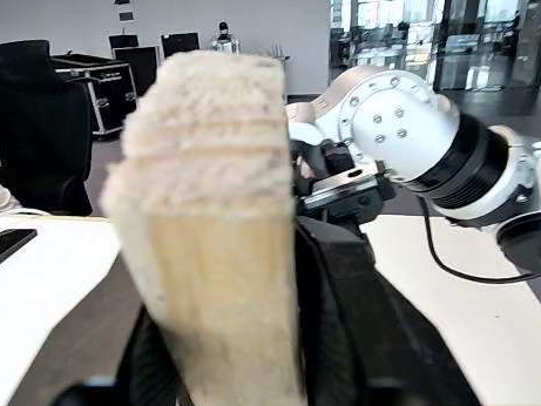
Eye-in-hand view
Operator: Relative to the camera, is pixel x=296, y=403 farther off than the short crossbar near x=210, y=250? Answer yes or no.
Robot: yes
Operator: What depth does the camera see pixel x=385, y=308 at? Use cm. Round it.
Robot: around 6 centimeters
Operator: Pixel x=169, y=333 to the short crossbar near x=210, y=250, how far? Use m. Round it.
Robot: around 0.02 meters
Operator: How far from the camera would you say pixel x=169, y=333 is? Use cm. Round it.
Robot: around 6 centimeters
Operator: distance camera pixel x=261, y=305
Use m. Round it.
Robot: around 0.06 meters
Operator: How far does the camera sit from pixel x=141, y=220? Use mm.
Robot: around 51 millimeters
